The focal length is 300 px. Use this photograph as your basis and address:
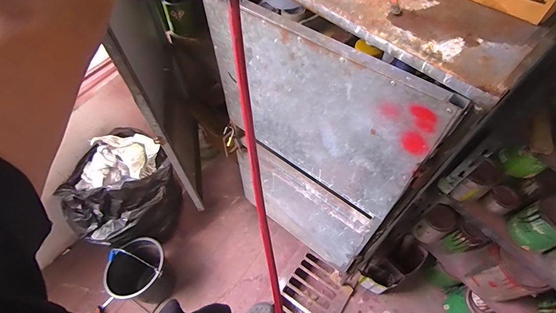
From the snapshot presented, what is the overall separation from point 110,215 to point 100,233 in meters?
0.10

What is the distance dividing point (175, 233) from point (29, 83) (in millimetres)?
1672

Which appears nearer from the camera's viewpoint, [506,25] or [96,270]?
[506,25]

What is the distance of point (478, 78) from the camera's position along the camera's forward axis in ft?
1.32

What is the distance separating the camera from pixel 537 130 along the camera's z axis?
0.61 meters

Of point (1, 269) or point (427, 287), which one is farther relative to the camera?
point (427, 287)

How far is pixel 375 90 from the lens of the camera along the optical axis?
0.49m

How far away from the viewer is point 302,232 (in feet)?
4.05

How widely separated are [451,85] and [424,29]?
10.4 cm

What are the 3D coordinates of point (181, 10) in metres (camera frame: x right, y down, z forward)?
(-0.384, -0.578, 1.184)

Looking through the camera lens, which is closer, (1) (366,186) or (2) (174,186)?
(1) (366,186)

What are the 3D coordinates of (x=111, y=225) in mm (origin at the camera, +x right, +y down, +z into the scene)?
(-793, 329, 1421)

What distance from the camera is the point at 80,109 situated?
1410 millimetres

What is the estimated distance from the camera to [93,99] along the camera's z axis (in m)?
1.43

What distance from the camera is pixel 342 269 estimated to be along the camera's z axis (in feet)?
3.91

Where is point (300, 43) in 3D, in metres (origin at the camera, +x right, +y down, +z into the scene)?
(0.040, -0.204, 0.538)

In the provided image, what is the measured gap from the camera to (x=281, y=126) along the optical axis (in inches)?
30.51

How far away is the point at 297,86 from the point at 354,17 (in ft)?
0.60

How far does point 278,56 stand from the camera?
1.982 feet

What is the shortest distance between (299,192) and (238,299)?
779mm

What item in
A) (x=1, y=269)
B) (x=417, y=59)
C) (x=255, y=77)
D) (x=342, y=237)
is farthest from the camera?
(x=342, y=237)

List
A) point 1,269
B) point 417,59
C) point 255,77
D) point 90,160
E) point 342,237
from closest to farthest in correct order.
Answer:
1. point 1,269
2. point 417,59
3. point 255,77
4. point 342,237
5. point 90,160

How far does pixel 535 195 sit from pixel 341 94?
689mm
